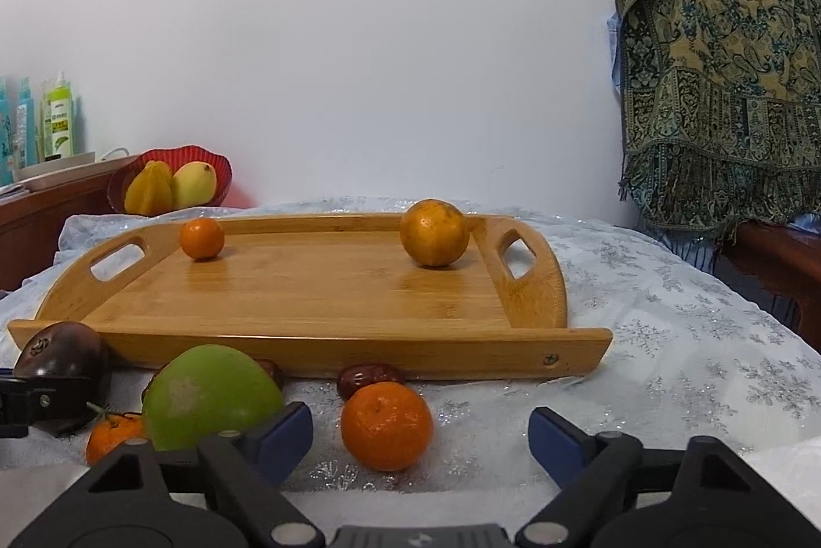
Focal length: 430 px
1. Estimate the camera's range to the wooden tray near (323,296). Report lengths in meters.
0.278 m
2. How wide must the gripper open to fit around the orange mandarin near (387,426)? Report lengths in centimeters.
3.6 cm
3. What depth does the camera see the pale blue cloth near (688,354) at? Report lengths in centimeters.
23.3 cm
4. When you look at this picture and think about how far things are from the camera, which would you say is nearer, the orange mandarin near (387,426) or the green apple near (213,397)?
The green apple
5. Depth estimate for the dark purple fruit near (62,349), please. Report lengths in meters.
0.153 m
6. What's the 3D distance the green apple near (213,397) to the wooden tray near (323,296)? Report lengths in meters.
0.158 m
